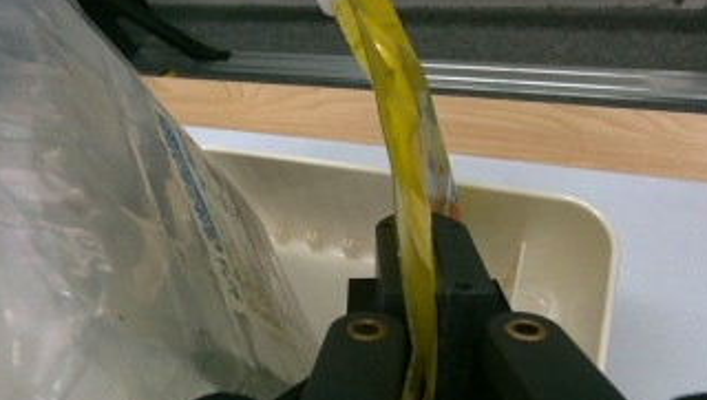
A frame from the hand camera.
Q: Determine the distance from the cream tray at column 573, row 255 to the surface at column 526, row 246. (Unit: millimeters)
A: 24 millimeters
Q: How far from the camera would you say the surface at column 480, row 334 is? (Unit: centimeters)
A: 7.6 centimeters
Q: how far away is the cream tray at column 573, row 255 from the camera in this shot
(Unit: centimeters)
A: 22.0 centimeters
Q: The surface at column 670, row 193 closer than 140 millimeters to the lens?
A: no
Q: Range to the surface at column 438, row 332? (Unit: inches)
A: 3.1 inches
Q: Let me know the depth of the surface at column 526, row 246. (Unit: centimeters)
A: 23.7 centimeters
